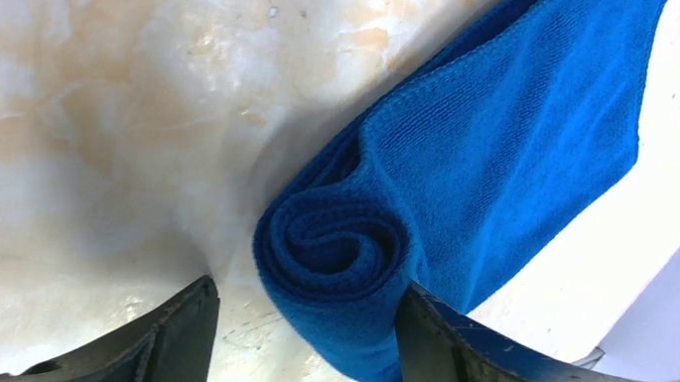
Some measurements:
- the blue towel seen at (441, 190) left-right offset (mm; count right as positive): +53
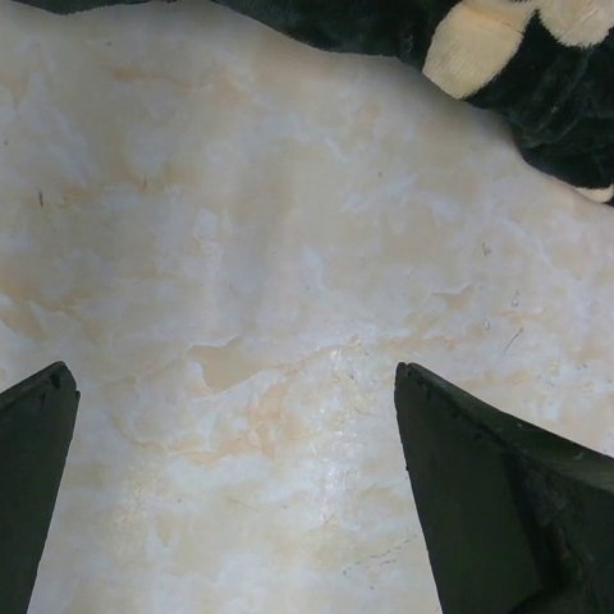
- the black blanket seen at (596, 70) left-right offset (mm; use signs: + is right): +172
